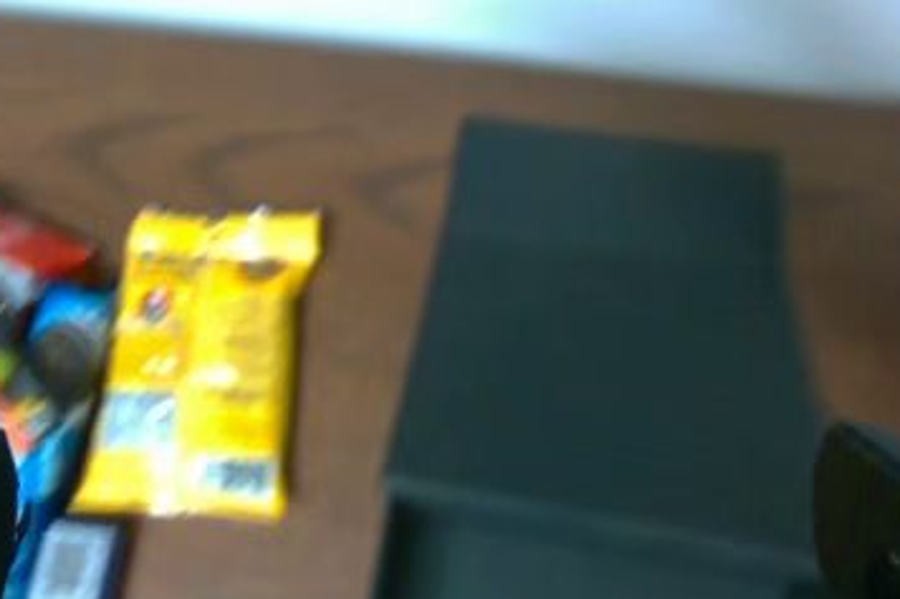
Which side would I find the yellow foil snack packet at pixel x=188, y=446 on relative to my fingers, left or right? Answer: Left
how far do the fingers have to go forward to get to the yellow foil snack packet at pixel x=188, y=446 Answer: Approximately 26.0 cm
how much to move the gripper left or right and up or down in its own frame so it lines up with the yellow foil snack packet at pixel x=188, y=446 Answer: Left 11.4 cm, then down 23.1 cm
